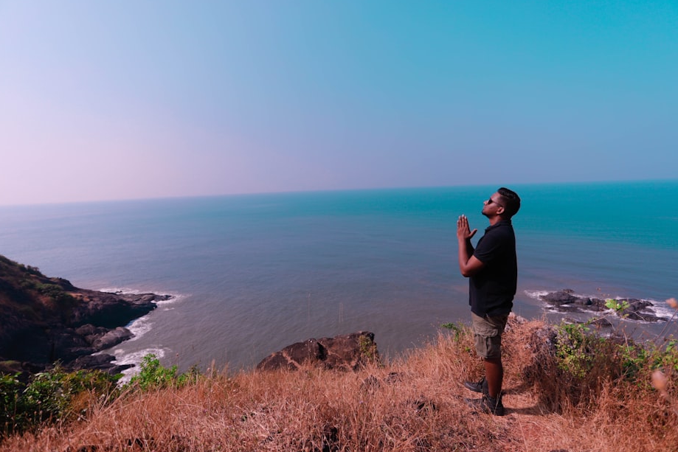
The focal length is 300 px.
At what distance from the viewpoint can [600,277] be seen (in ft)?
106

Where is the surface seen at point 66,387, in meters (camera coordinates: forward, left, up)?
(4.14, 3.72, -2.22)

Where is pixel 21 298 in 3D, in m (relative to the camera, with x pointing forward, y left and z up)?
(24.40, 25.66, -5.91)

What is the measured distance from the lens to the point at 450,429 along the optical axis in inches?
120

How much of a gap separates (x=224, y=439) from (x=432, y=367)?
3452 millimetres

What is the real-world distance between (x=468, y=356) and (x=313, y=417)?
119 inches

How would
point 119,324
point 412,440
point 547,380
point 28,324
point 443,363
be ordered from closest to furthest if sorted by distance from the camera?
point 412,440, point 547,380, point 443,363, point 28,324, point 119,324

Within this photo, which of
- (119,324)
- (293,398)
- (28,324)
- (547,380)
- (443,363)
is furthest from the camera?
(119,324)

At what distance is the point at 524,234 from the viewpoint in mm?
58846

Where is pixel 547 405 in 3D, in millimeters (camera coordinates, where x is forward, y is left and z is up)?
(3669, -2524, -2193)

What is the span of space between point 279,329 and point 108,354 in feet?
40.6

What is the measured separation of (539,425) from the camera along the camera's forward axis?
10.9 feet

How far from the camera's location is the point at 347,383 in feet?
12.3

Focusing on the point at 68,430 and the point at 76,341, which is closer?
the point at 68,430

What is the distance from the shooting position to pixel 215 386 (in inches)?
151

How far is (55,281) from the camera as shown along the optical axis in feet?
98.0

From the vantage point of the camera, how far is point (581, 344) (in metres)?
4.07

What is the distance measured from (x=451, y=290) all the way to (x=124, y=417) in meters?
32.5

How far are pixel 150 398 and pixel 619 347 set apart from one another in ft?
18.3

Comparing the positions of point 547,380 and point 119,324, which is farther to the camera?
point 119,324

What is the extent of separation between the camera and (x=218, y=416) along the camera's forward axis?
3.04 m

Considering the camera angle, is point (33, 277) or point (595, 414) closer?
point (595, 414)

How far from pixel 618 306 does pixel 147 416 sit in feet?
17.2
